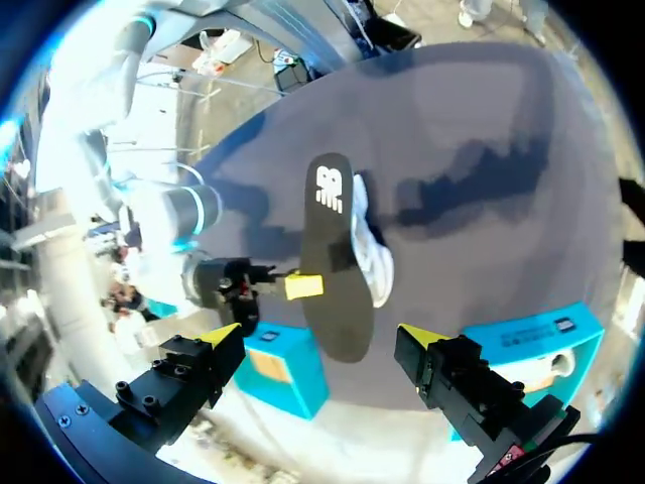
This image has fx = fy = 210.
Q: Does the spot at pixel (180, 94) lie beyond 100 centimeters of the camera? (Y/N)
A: Y
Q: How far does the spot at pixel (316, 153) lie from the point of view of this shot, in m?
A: Approx. 0.461 meters
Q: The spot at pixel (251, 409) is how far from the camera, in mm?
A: Approx. 2881 millimeters
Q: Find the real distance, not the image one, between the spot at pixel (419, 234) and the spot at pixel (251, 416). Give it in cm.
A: Approx. 449.2 centimeters
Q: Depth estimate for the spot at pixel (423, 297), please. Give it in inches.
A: Approx. 16.3 inches
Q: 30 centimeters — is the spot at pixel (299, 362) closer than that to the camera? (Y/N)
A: N
